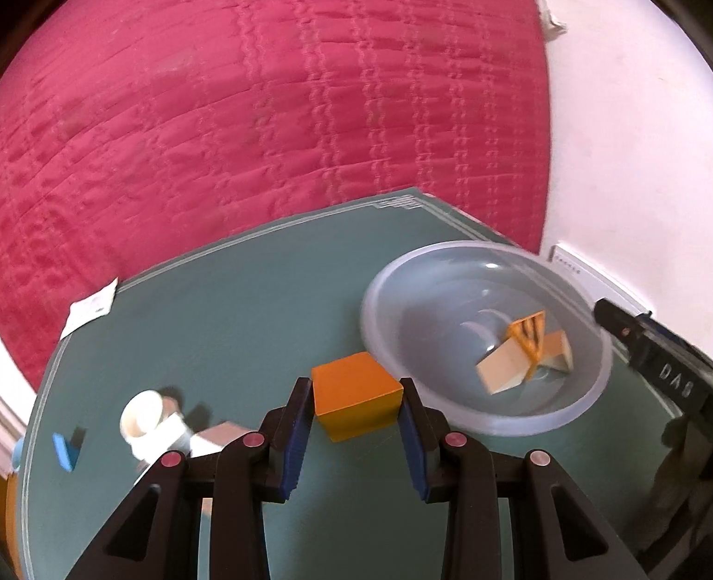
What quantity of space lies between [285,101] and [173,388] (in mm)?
456

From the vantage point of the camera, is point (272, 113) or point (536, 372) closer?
point (536, 372)

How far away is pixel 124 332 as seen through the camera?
29.4cm

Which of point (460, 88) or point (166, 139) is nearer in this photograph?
point (166, 139)

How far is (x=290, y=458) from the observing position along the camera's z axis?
0.220 feet

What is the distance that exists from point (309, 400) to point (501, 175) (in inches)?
28.32

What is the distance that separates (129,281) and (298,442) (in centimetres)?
53.6

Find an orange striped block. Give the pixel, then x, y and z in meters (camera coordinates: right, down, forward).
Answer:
(530, 333), at (0.134, 0.031, 0.188)

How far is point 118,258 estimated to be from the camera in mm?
405

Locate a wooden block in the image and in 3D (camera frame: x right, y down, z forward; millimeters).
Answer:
[217, 437], at (-96, 99, 159)

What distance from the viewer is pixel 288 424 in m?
0.08

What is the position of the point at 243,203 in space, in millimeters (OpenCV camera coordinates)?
(-202, -158, 468)

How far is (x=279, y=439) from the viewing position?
0.07 m

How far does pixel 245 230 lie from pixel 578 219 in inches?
34.87

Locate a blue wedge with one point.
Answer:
(64,451)

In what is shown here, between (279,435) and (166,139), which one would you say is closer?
(279,435)

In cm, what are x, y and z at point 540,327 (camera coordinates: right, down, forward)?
(14.7, 2.7, 19.2)

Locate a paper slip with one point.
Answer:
(92, 307)

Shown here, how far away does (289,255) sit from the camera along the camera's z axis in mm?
387

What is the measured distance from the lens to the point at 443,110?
0.49 meters

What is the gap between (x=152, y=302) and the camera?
34.4cm

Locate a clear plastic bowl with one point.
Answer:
[402, 286]

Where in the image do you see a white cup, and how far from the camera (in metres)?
[140, 414], 0.170 metres
